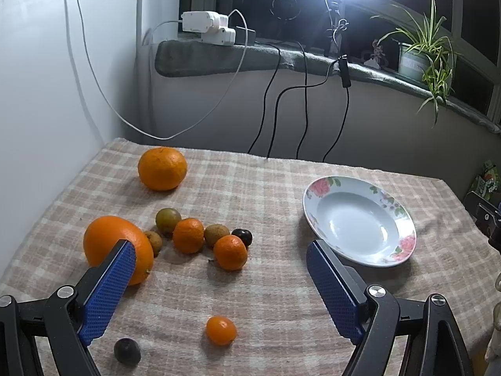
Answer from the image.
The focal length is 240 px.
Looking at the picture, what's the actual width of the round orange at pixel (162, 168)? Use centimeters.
About 7 cm across.
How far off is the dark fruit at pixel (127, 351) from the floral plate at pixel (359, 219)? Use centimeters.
33 cm
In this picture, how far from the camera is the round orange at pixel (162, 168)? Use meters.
About 0.33 m from the camera.
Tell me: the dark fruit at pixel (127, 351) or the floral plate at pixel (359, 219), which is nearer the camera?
The dark fruit is nearer the lens.
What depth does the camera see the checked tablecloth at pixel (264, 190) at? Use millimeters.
Its depth is about 368 mm.
